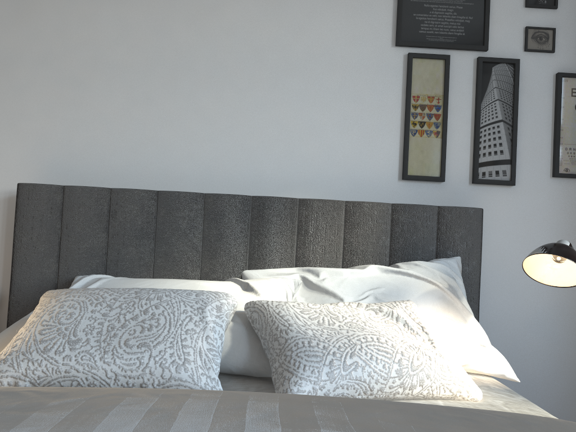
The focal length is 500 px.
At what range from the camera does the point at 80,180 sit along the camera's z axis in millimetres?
1944

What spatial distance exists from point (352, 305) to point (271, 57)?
111 centimetres

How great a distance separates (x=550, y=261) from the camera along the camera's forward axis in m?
1.45

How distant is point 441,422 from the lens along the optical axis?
828 millimetres

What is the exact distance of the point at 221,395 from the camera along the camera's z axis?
863 mm

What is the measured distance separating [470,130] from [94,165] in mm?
1487

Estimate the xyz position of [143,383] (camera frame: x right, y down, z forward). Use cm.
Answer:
(-30, 33, 104)

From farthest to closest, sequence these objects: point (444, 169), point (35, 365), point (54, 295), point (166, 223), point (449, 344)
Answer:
1. point (444, 169)
2. point (166, 223)
3. point (449, 344)
4. point (54, 295)
5. point (35, 365)

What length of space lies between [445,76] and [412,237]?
2.22 ft

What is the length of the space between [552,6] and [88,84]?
1.87 metres

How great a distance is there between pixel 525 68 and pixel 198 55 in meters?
1.30

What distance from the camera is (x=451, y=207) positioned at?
70.8 inches

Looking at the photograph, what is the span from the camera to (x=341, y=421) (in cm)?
77

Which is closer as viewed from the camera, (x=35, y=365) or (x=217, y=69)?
(x=35, y=365)

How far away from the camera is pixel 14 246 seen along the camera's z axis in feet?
5.81

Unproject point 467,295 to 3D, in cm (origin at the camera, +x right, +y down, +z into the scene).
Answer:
(64, 25, 179)

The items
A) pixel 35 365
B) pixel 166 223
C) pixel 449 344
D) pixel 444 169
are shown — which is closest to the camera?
pixel 35 365

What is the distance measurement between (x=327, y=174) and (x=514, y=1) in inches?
40.4

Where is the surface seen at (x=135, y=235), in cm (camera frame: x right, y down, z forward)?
(-54, 4, 177)

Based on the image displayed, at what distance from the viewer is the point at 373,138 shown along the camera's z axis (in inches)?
77.4

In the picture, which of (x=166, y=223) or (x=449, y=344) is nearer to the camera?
(x=449, y=344)

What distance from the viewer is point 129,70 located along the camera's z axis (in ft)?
6.44

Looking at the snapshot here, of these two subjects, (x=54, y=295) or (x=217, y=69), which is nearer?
(x=54, y=295)
